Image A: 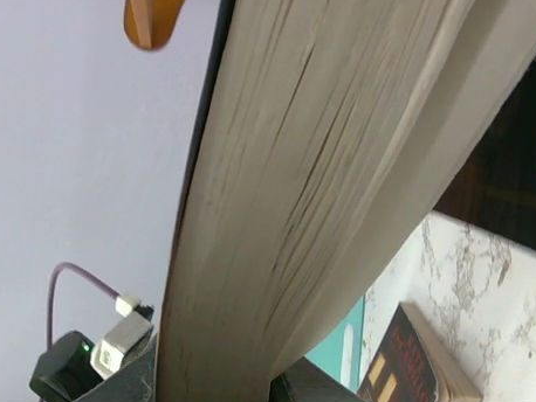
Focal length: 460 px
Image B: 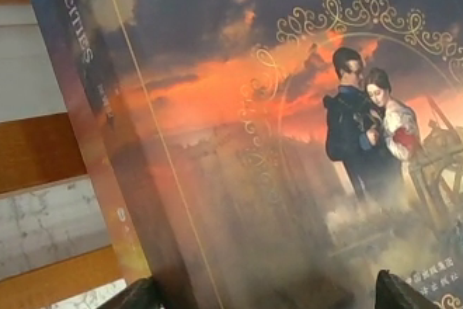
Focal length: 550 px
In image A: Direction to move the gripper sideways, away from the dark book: left.
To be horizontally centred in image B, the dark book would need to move left.
